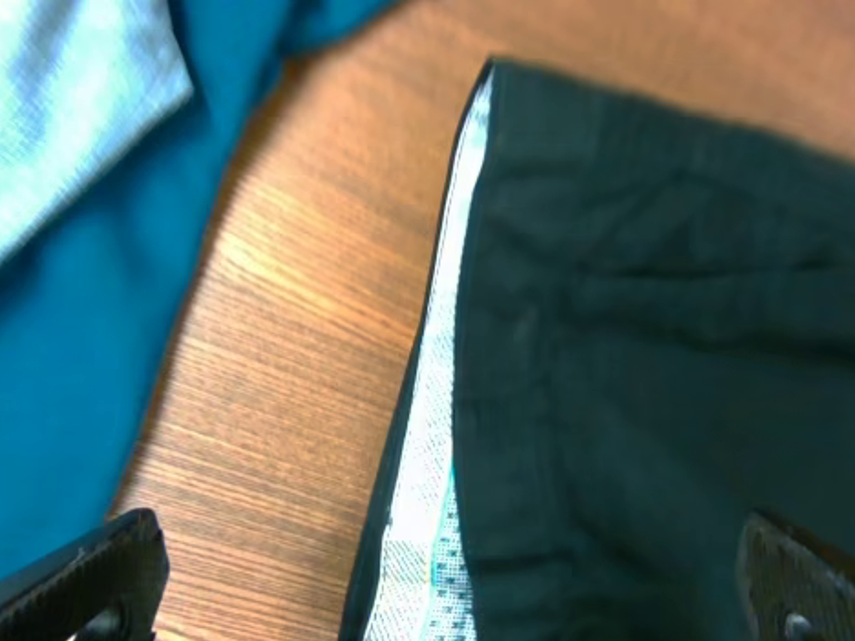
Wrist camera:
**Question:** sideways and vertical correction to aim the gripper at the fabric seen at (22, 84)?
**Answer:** 120 mm to the left / 62 mm up.

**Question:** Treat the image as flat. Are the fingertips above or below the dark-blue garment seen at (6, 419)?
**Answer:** Below.

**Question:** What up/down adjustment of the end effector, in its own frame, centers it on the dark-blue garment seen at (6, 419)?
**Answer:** 38 mm down.

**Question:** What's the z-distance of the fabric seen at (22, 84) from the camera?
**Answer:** 164 mm.

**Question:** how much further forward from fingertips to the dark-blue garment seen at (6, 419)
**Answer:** 87 mm.

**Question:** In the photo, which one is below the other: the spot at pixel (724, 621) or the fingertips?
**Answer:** The spot at pixel (724, 621).

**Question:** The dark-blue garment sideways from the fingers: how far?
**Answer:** 146 mm to the left.

